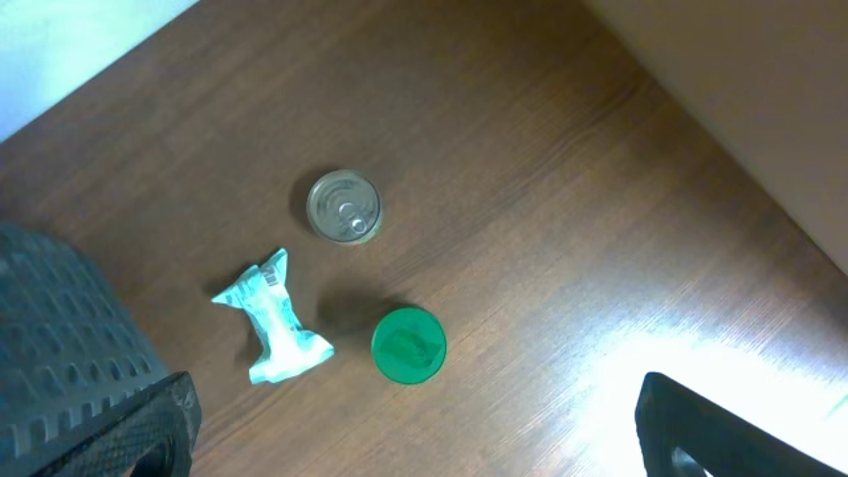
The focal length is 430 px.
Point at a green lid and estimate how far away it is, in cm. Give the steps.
Location: (411, 342)
Edge pixels: (408, 308), (408, 383)
Size in pixels = 383 − 308 = 75 px
Physical size ≈ 6.4 cm
Depth = focal length × physical size ÷ size in pixels = 430 × 6.4 ÷ 75 = 36.7 cm
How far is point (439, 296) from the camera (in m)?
0.459
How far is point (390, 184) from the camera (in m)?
0.475
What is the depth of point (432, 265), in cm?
46.3
